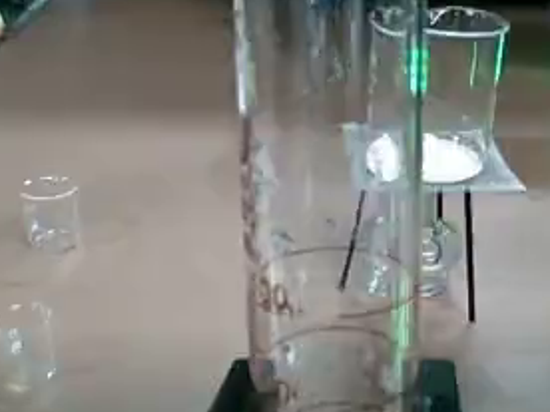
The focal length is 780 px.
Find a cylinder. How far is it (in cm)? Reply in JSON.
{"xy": [323, 92], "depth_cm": 11.8}
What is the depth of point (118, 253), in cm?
71.6
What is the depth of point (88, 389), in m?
0.55
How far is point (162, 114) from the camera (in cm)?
104.2
